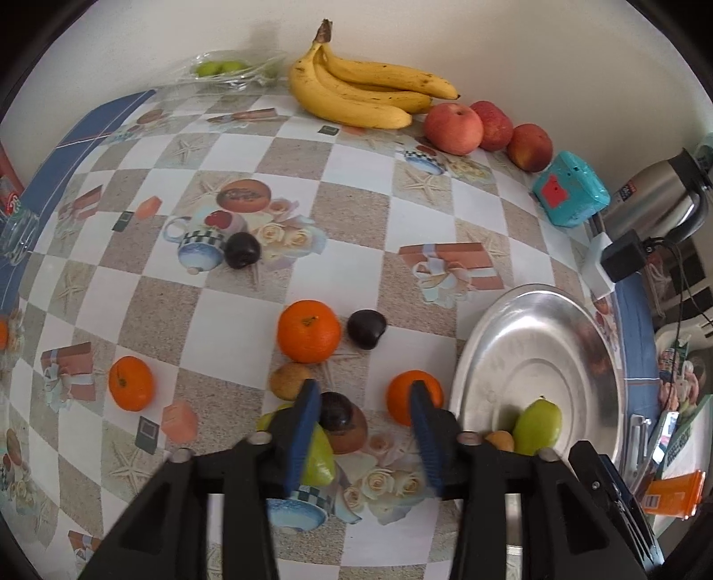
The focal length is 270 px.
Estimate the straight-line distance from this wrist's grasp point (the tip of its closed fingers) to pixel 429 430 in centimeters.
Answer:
5.2

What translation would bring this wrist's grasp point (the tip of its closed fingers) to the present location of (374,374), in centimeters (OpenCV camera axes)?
(0.9, 0.6, 5.3)

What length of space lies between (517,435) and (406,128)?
35.9cm

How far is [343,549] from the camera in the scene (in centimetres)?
13.6

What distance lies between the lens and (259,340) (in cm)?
17.6

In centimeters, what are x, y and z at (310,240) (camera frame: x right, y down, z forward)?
(-4.0, -5.8, 20.7)

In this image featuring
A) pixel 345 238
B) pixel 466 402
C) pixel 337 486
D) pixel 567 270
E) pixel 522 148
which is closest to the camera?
pixel 337 486

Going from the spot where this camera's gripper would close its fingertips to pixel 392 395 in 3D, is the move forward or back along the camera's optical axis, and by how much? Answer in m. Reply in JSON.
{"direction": "forward", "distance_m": 0.031}

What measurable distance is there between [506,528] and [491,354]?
6.98 inches

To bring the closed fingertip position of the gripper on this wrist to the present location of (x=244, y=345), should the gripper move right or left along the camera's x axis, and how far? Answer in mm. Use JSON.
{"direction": "left", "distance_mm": 79}

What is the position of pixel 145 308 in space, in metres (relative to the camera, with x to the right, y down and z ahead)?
(-0.167, -0.005, 0.164)

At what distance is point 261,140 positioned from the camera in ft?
0.773

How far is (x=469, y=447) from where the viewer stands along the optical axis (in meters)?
0.072

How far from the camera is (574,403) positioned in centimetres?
20.6

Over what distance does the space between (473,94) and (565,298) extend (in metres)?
0.340

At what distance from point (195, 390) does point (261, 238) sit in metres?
0.124

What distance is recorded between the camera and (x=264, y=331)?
179 mm

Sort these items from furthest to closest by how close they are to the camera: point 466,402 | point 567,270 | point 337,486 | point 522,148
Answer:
point 522,148, point 567,270, point 466,402, point 337,486

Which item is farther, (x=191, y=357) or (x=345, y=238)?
(x=345, y=238)

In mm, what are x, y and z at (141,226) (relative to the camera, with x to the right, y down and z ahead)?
(-203, -81, 183)

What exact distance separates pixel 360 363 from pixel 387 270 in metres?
0.075

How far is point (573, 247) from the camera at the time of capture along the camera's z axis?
0.941 feet

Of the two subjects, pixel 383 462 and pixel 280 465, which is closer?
pixel 280 465

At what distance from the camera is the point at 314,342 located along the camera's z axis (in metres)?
0.153

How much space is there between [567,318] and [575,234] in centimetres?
18.7

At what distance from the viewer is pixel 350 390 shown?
0.582 feet

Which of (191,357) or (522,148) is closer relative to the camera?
(191,357)
